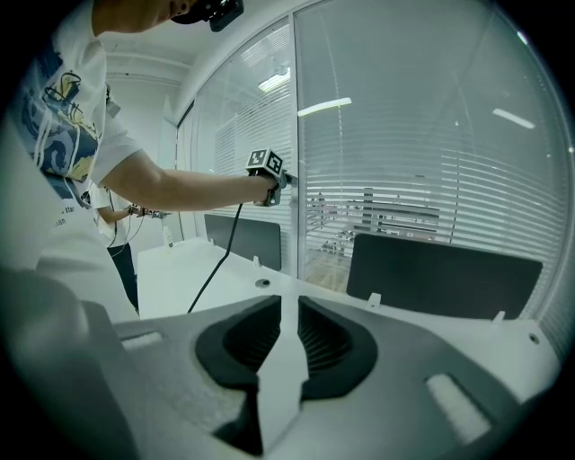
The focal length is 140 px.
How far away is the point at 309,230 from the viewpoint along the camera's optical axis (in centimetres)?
53.8

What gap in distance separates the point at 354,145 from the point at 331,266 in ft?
1.461

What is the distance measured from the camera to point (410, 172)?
310mm

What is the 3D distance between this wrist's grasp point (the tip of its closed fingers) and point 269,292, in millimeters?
441

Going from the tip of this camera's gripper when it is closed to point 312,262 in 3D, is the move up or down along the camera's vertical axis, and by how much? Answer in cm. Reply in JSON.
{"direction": "down", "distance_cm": 8.9}

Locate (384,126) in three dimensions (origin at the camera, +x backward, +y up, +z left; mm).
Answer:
(-319, 328, -306)

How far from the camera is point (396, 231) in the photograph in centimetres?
36.2

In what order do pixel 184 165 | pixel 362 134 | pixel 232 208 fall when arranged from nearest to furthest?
pixel 362 134, pixel 232 208, pixel 184 165

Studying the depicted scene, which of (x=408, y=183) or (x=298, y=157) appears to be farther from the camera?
(x=298, y=157)

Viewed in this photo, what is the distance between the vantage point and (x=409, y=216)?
0.335 m

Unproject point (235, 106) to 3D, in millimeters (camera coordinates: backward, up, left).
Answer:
(-657, 775, 331)

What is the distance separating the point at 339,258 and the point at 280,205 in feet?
1.065

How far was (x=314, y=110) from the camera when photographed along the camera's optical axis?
434mm

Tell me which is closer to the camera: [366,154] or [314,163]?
[366,154]

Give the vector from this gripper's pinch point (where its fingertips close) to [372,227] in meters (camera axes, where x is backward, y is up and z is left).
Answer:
(-0.298, 0.056, -0.283)

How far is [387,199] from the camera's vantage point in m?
0.365

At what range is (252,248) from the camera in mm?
715

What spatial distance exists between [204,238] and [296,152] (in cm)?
112.0

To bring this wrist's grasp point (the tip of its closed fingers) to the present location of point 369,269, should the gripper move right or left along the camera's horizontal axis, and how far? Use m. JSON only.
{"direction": "right", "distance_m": 0.274}

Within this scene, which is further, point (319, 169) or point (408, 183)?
point (319, 169)

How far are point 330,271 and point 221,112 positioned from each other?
122.0 cm

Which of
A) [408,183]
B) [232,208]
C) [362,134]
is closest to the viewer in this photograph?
[408,183]

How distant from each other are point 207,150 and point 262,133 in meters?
0.619

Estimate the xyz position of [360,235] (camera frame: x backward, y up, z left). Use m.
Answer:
(-0.402, -0.023, -0.231)

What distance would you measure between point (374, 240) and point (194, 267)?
33.90 inches

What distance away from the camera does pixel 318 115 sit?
43.0 cm

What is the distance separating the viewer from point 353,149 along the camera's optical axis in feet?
1.301
